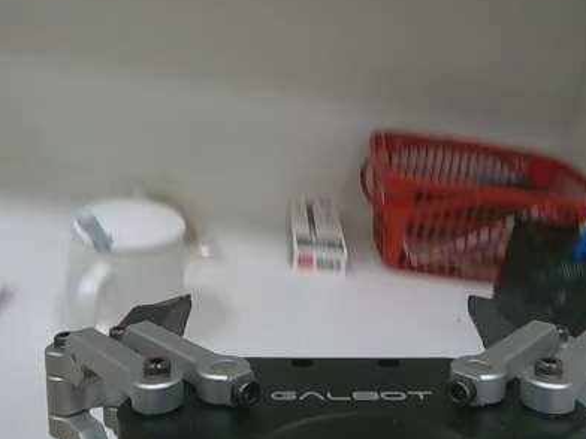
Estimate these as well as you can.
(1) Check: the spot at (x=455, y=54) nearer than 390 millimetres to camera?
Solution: No
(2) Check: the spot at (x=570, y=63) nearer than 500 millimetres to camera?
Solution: No
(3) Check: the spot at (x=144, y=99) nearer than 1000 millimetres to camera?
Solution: Yes
